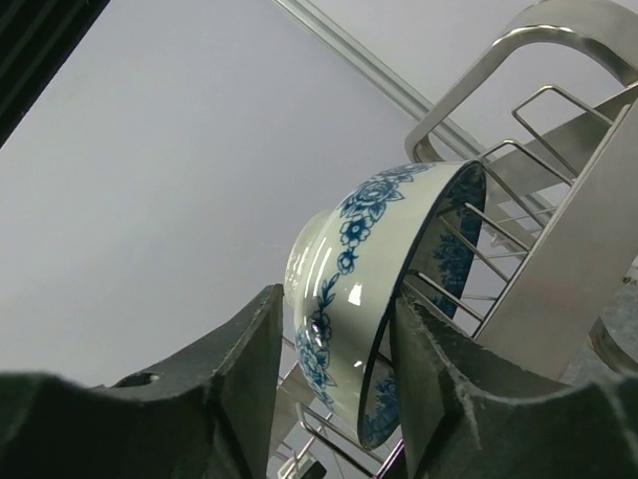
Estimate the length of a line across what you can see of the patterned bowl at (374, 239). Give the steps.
True size ≈ 8.9 cm
Edge pixels: (316, 395), (429, 163)
Size in the image = √((429 − 316)² + (395 − 163)²) = 258 px
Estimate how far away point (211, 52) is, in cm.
73.3
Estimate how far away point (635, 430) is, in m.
0.03
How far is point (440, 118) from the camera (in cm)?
29.8
